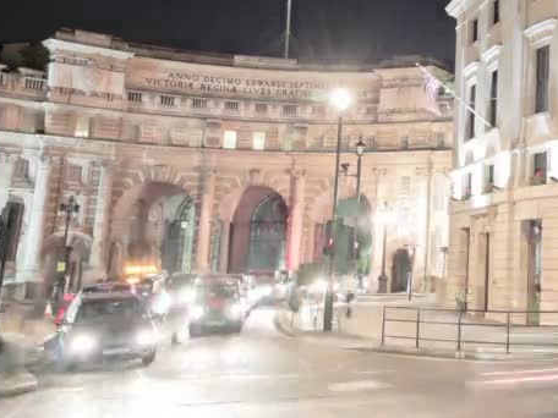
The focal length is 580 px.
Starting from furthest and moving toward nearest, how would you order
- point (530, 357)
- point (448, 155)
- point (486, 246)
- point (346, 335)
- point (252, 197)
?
point (252, 197), point (448, 155), point (486, 246), point (346, 335), point (530, 357)

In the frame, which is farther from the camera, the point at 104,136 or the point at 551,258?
the point at 104,136

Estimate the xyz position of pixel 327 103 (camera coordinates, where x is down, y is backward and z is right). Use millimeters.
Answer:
(-9575, -52194, 4381)

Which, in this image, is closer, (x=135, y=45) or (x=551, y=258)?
(x=551, y=258)

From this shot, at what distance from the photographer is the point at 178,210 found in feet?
196

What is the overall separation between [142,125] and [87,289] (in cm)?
3339

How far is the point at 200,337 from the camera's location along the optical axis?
20.7 m

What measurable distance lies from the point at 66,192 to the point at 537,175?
38.5 metres

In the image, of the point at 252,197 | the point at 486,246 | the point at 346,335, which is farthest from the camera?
the point at 252,197

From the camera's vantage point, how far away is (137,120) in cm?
5224

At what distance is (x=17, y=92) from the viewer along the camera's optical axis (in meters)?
49.6

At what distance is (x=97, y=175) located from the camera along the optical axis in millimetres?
51006

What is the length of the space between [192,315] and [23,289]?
2177cm

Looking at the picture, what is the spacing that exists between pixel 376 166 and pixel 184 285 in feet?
83.4

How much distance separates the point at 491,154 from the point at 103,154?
113 feet

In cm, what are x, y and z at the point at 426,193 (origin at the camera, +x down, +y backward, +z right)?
(-127, -4767, 1226)

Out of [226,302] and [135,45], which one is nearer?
[226,302]

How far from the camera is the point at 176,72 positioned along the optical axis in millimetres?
53758

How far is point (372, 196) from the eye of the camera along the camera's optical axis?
50468mm

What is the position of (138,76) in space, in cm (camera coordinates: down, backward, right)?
(-1220, -5359, -1285)

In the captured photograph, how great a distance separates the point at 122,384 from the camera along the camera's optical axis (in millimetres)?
11975

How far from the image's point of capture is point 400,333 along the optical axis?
21.5 metres

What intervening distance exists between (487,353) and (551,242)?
9726 mm
